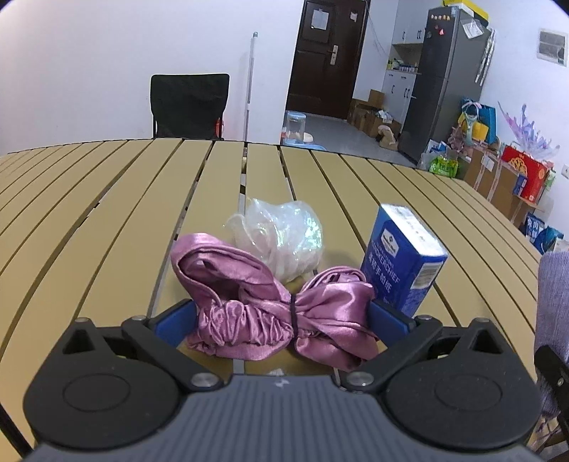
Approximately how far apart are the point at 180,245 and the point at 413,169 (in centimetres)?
53.2

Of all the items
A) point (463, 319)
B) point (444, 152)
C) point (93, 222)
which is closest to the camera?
point (463, 319)

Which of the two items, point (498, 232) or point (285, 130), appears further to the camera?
point (285, 130)

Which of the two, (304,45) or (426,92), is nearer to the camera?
(426,92)

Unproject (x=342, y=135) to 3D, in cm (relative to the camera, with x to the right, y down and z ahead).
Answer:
(68.5, -119.4, 290.0)

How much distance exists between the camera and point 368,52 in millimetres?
3117

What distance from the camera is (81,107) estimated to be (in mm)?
1248

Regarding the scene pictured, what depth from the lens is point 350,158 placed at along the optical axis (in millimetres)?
489

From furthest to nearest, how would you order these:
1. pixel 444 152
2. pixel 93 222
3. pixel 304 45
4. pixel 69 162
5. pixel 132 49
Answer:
pixel 304 45
pixel 444 152
pixel 132 49
pixel 69 162
pixel 93 222

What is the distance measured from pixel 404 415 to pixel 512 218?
6.455ft

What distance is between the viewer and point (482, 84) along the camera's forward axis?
1.794 metres

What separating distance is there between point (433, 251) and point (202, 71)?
164.7 cm

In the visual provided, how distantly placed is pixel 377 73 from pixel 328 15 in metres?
1.170

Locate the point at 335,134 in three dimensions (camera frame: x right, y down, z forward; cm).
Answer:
(59.4, -120.4, 289.1)

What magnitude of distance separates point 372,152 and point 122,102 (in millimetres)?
2312

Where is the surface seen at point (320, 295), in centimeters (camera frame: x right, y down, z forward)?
(2.0, 3.1, 13.9)

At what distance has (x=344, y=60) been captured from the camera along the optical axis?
3197 millimetres

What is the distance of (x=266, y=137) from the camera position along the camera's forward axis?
1.618m

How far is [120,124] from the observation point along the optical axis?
1394mm

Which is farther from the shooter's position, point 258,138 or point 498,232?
point 258,138

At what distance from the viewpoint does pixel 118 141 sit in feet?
1.394

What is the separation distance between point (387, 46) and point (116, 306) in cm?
447.5

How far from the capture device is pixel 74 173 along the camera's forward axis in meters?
0.304
